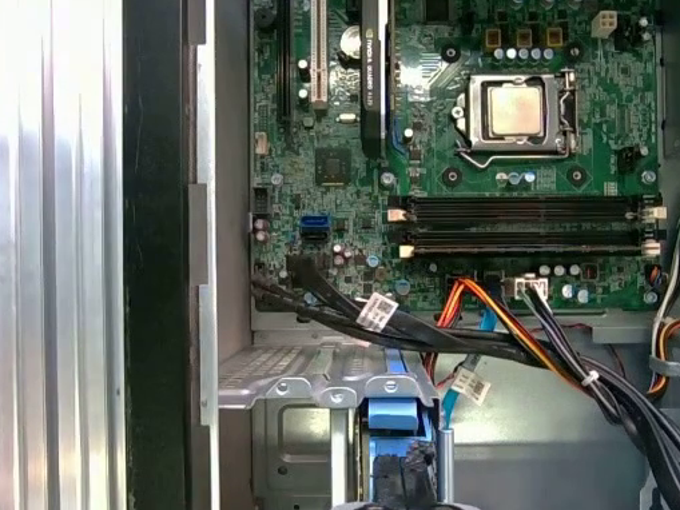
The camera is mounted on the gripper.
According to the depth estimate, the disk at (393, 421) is 0.172 m from the camera.
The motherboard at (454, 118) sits 0.317 m from the camera.
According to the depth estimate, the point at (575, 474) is 0.323 m from the camera.
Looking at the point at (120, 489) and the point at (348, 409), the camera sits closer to the point at (348, 409).
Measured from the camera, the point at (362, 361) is 0.238 m away.
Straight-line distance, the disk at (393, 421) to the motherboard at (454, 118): 0.206 m.
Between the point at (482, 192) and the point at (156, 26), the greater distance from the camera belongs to the point at (482, 192).
